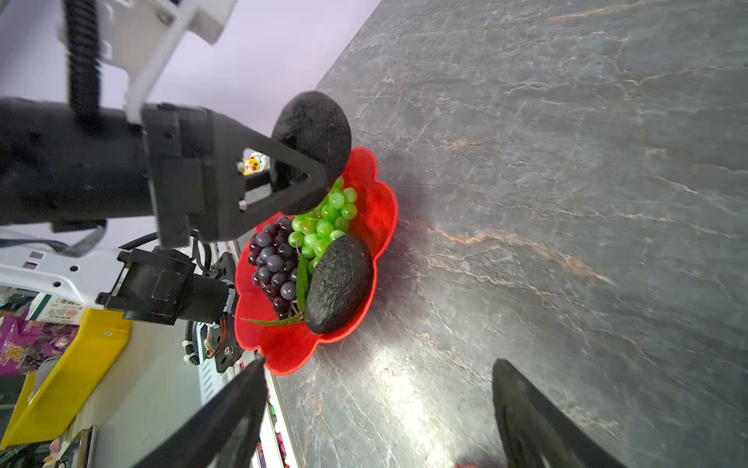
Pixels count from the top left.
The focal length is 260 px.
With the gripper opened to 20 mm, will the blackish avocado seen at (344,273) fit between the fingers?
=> no
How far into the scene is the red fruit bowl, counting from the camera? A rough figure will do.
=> Looks like 286 mm.
